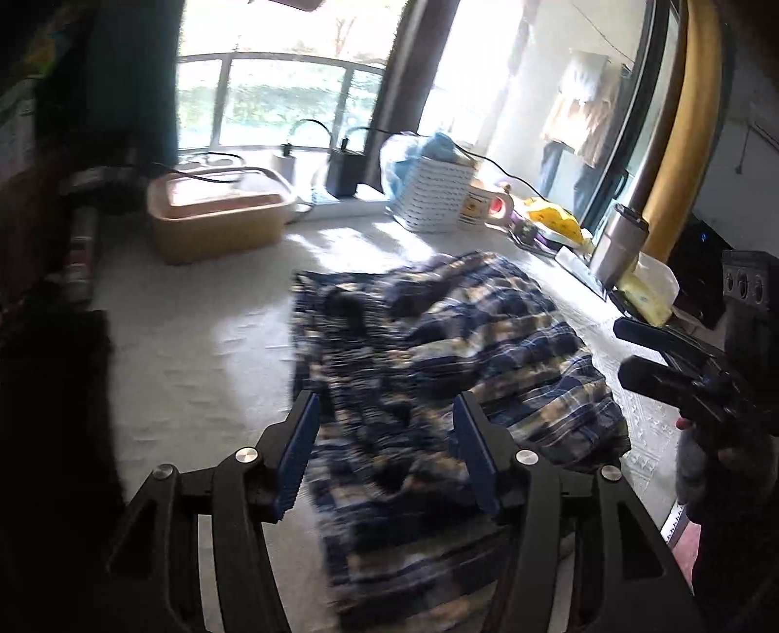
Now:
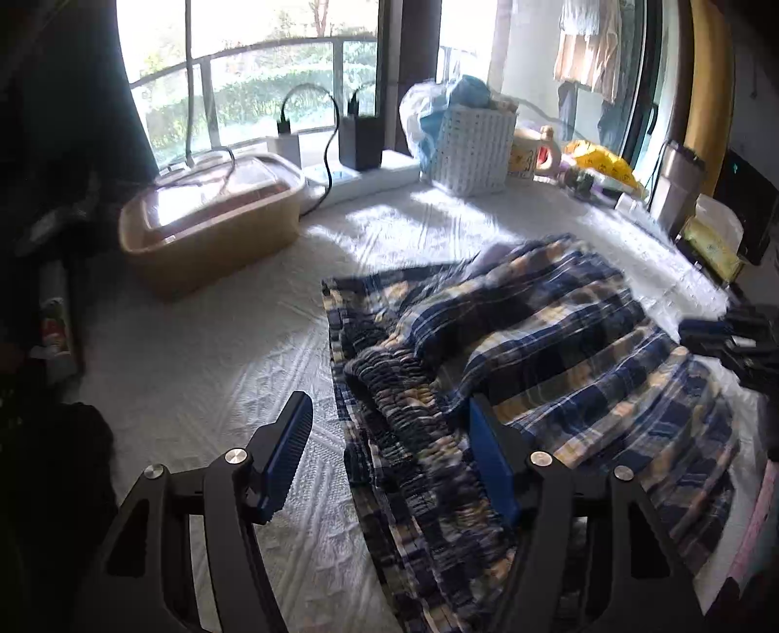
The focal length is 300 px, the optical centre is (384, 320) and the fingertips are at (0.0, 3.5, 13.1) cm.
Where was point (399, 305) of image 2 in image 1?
[346, 295]
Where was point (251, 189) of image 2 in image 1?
[254, 195]
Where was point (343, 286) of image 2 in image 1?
[311, 276]
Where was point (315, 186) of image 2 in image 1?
[302, 203]
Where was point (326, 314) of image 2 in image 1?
[295, 294]
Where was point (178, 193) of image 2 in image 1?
[198, 184]
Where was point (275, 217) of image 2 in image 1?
[267, 221]
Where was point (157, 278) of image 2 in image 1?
[166, 245]
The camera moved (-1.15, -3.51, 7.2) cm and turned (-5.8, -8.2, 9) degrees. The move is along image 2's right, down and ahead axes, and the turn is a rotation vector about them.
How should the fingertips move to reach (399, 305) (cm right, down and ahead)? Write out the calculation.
Match in image 1: (346, 295)
Lens distortion: small
Without the rotation = (346, 295) rotated by (5.8, 8.2, -9) degrees = (383, 267)
Disparity in y = 267 - 305 = -38 px
Pixels from centre = 267 - 320 = -53 px
Depth = (focal length * move down - pixels from centre * move ahead) / disparity = (300 * (-3.51) - (-53) * 7.2) / (-38) = (-1053 - (-381.6)) / (-38) = -671.4 / (-38) = 17.7 cm
Right of the camera = (x - centre x) * depth / focal length = (399 - 384) * 17.7 / 300 = 0.9 cm
Down from the camera = (y - centre y) * depth / focal length = (305 - 320) * 17.7 / 300 = -0.9 cm
From the fingertips = (right, down, depth) - fingertips = (0.9, -0.9, 17.7) - (0.0, 3.5, 13.1) = (0.9, -4.4, 4.6) cm
Between the fingers? no
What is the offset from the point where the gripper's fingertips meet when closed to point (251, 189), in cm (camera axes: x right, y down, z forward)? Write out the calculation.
Match in image 1: (254, 195)
Lens distortion: too large to triangulate
Depth by eye ≈ 20.3 cm
Right of the camera ≈ -10.5 cm
Down from the camera ≈ -10.4 cm
From the fingertips = (right, down, depth) - fingertips = (-10.5, -10.4, 20.3) - (0.0, 3.5, 13.1) = (-10.5, -13.9, 7.2) cm
Between the fingers? no
